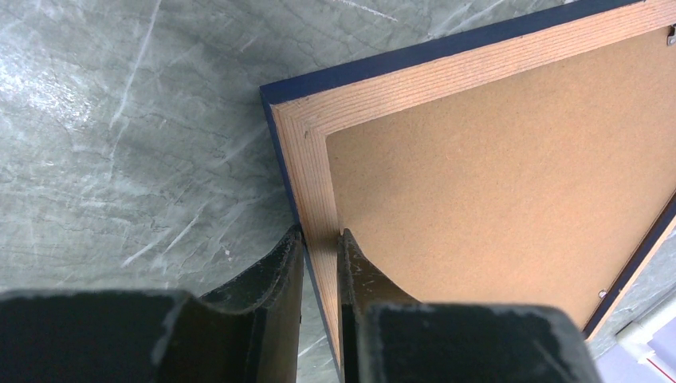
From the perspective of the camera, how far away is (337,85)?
0.362ft

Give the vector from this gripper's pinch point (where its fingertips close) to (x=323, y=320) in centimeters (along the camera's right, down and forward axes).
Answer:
(-0.2, 5.5, 4.8)

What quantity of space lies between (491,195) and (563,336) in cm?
16.6

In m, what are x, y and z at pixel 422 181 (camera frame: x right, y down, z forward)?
(0.040, -0.006, 0.159)

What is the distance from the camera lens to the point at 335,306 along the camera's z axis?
180 millimetres

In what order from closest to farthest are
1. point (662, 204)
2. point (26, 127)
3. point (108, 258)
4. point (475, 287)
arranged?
point (26, 127), point (108, 258), point (475, 287), point (662, 204)

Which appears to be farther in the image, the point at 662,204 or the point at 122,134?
the point at 662,204

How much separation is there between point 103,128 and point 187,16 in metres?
0.042

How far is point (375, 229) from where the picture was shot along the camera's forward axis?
0.164 m

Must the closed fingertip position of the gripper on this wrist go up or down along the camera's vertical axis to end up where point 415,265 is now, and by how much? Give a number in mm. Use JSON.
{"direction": "down", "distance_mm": 23}

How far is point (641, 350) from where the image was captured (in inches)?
22.60

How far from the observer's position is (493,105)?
149 millimetres

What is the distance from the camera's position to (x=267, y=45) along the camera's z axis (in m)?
0.107

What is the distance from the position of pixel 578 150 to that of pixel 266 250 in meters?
0.182

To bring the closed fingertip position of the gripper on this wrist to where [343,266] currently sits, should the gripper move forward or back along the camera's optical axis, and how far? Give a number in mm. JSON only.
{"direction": "back", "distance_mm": 45}

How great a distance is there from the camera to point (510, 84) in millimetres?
146

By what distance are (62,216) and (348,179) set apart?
10.1cm

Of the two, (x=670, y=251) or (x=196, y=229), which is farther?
(x=670, y=251)

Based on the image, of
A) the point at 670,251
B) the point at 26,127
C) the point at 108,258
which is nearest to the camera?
the point at 26,127

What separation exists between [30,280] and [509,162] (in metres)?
0.211

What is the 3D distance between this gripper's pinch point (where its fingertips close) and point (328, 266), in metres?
0.019

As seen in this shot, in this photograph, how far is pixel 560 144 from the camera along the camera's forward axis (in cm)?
18.5

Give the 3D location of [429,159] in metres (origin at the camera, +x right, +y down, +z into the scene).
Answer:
(0.041, -0.015, 0.152)

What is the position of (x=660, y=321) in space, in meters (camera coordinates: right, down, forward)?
(0.544, 0.215, 0.573)

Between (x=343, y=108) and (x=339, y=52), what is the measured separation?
0.067 feet

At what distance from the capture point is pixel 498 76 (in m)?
0.131

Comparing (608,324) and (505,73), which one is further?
(608,324)
